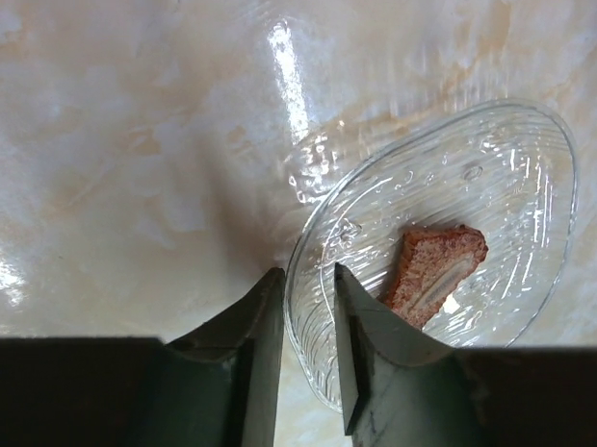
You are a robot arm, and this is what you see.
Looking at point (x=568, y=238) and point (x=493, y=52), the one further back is point (x=568, y=238).
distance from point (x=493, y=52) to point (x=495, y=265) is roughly one hundred ten millimetres
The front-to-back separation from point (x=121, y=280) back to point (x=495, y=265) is seventy-two millimetres.
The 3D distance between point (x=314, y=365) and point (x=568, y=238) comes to one hundred sixty-five millimetres.
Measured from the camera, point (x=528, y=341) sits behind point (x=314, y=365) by sixty-eight millimetres.
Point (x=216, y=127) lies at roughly one hundred eighteen millimetres from the camera.
